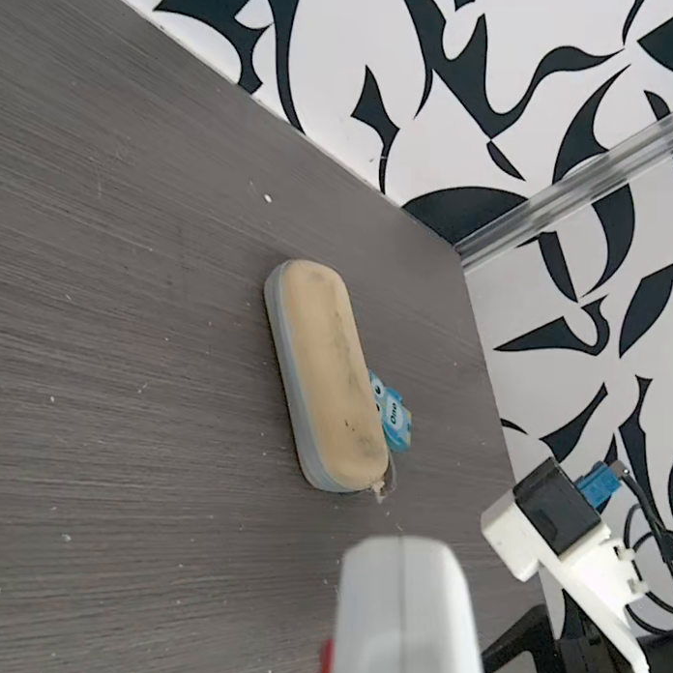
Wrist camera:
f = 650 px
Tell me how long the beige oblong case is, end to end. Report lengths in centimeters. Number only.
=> 17.6
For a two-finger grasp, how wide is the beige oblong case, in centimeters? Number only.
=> 6.8
